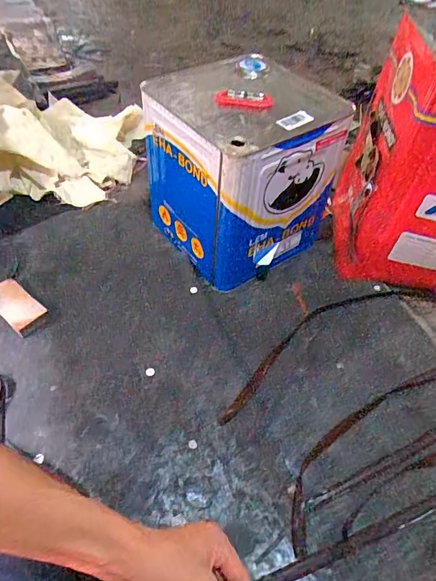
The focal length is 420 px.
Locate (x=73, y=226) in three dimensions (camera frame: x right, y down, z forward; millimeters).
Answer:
(-282, -125, 813)

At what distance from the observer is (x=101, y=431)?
549 mm

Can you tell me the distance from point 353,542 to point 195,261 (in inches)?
17.38

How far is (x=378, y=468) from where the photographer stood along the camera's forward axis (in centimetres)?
54.0

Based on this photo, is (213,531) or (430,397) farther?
(430,397)

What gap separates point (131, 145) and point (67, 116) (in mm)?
154

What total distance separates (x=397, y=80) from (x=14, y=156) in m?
0.676

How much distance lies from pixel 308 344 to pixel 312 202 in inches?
9.09

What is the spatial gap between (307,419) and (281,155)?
36.1 centimetres

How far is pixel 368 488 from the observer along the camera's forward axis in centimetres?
52.5

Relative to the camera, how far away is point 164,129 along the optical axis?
0.616 m

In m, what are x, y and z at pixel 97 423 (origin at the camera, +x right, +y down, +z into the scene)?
(-0.160, 0.177, 0.556)

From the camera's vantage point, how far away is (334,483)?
0.529m

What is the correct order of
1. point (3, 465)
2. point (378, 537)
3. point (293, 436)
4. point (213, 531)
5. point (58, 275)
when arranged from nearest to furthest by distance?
point (3, 465) → point (213, 531) → point (378, 537) → point (293, 436) → point (58, 275)

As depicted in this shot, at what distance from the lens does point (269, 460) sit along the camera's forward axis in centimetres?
54.1

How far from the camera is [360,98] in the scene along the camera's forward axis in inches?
26.03

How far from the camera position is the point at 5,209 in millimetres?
781

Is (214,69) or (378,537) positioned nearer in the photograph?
(378,537)

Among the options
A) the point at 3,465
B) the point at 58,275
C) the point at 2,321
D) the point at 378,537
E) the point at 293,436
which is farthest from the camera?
the point at 58,275

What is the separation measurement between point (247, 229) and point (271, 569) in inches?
17.13

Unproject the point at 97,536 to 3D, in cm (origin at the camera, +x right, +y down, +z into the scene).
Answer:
(-9.9, 20.2, 34.2)

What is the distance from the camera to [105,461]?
522mm

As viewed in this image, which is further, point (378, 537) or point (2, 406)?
point (2, 406)
